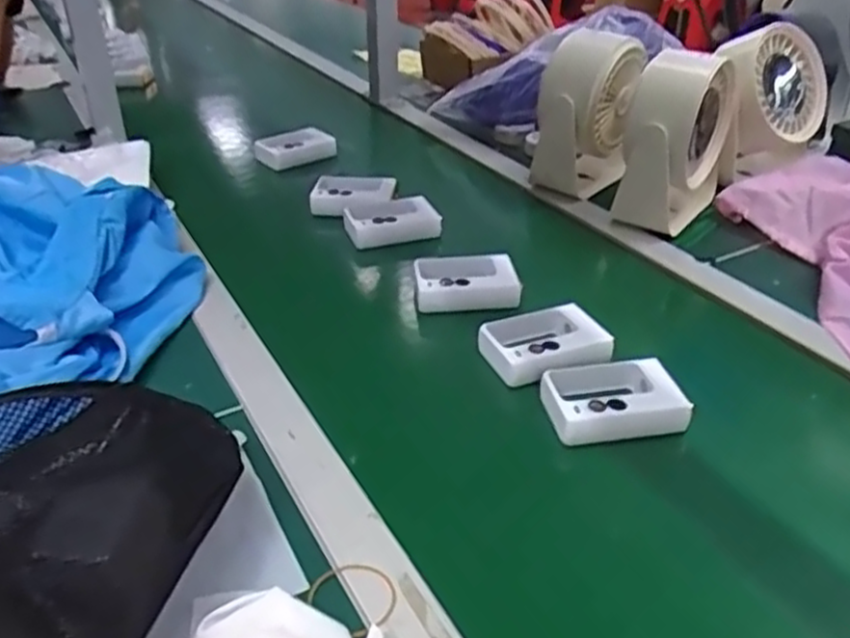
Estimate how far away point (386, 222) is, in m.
0.81
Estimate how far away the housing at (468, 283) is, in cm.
72.1
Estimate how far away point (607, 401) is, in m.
0.56
